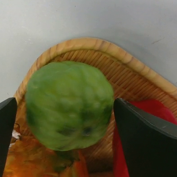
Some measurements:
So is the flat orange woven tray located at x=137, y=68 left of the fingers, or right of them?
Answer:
Right
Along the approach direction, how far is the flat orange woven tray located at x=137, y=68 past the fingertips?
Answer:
About 3.0 centimeters
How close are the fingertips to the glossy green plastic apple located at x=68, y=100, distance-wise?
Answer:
About 2.5 centimeters
